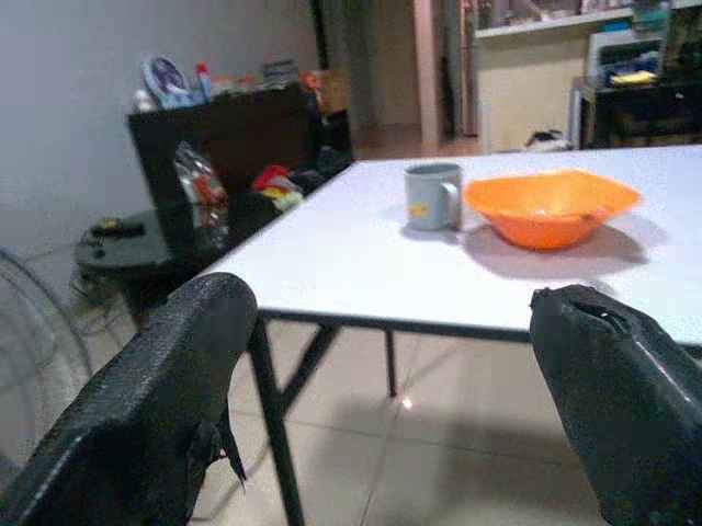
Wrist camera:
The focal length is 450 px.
Q1. Could you check which is nearer to the camera, the surface at (567, 329) or the surface at (151, 380)?
A1. the surface at (151, 380)

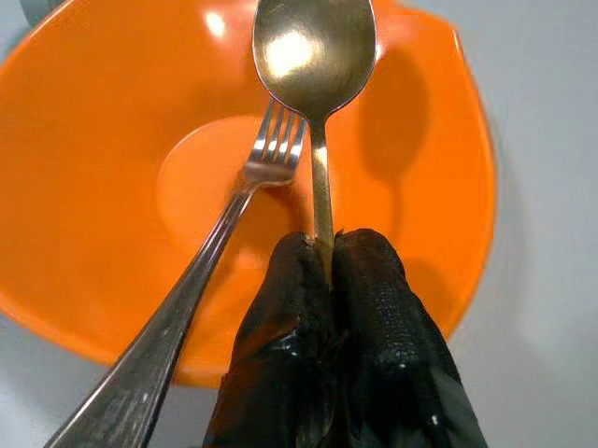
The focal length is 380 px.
Q2. Could you check which is nearer to the camera, the surface at (206, 156) or the surface at (329, 226)?
A2. the surface at (329, 226)

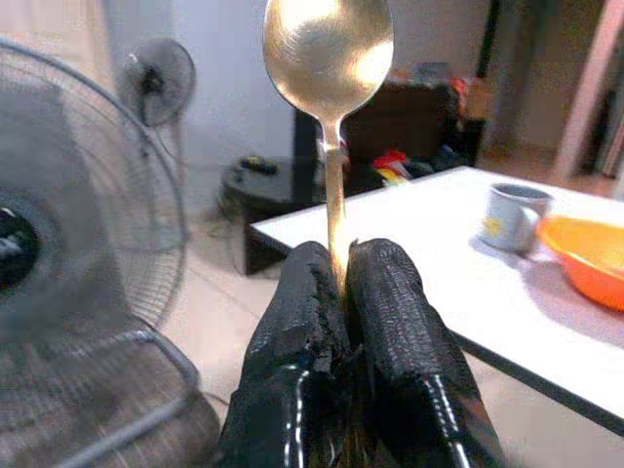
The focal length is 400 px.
Q3. Could you check which is nearer to the camera, the surface at (305, 97) or the surface at (67, 416)?
A3. the surface at (305, 97)

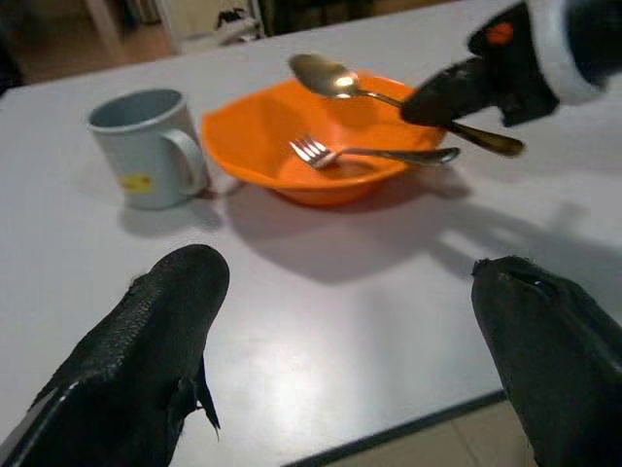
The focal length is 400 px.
Q4. Could you check which is nearer to the camera, the surface at (450, 233) or the surface at (272, 126)?
A4. the surface at (450, 233)

